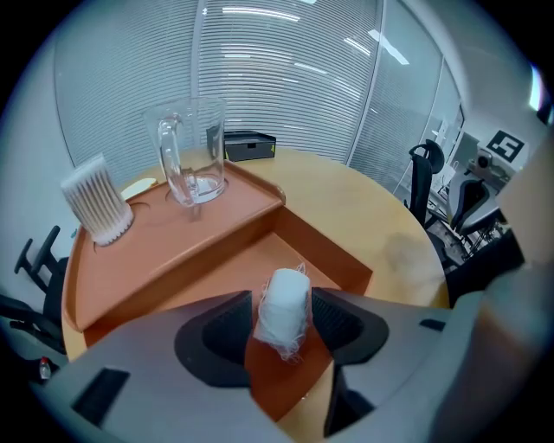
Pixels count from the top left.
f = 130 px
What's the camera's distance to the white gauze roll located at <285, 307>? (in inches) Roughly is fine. 4 in
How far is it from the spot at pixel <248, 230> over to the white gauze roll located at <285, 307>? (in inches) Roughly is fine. 3 in
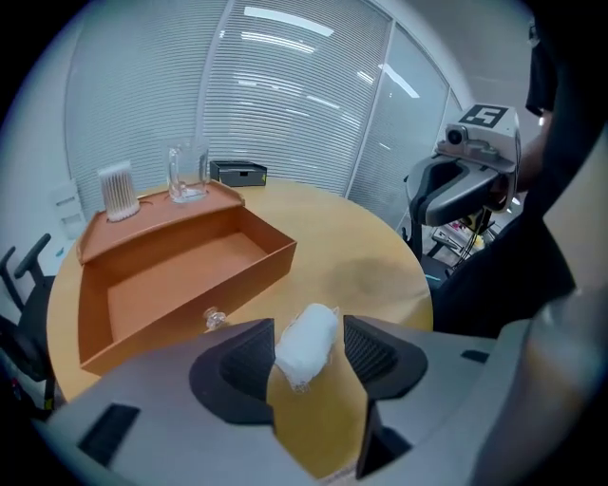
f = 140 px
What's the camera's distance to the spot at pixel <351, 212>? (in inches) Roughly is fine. 20 in
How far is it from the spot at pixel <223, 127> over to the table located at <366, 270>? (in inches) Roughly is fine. 38 in
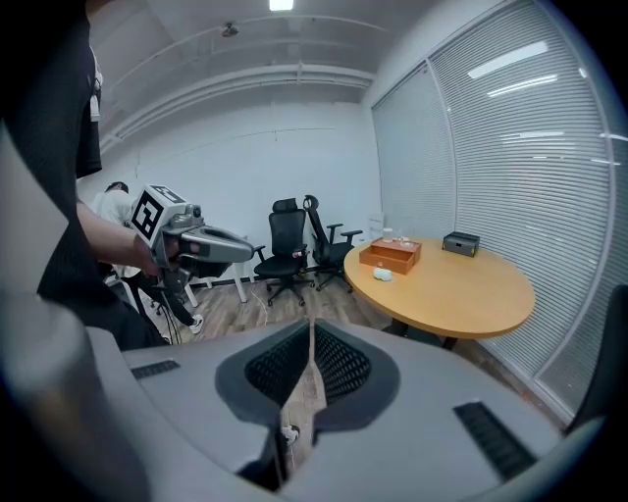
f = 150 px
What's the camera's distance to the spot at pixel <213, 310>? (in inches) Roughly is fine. 60 in
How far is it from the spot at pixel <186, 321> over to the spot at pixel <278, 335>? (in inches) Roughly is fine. 67 in
